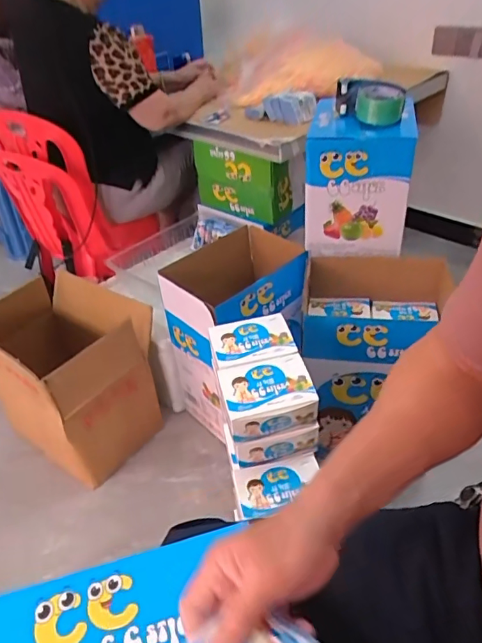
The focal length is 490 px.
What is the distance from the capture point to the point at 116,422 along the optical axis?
3.886ft

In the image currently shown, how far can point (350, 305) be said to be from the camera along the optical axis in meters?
1.12

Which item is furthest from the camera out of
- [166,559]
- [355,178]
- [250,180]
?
[250,180]

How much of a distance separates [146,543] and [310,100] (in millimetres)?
1238

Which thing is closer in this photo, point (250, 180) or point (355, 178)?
point (355, 178)

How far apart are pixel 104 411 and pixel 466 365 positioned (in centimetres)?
90.7

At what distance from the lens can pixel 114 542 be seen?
1.15m

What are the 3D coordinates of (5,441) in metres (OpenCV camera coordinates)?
(-0.605, 0.309, 1.262)

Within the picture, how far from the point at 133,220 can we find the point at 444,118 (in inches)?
46.27

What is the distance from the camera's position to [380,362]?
0.98 meters

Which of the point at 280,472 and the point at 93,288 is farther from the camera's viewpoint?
the point at 93,288

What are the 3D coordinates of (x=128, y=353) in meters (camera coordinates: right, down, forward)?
(-0.267, 0.075, 1.164)

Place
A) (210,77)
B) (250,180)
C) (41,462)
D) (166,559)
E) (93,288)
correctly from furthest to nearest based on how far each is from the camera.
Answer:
(210,77) → (250,180) → (41,462) → (93,288) → (166,559)

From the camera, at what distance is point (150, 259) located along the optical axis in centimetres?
150.4

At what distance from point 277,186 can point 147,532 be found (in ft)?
3.14

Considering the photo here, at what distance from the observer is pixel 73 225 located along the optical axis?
1.39m

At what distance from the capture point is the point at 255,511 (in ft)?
2.48

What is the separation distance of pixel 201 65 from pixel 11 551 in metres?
1.57

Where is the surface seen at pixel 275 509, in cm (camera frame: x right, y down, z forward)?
(5.4, 29.0, 75.6)

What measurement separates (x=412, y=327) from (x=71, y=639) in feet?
2.37

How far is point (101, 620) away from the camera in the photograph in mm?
472

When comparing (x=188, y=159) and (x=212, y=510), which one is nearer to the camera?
(x=212, y=510)

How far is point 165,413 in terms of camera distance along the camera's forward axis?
134.7cm
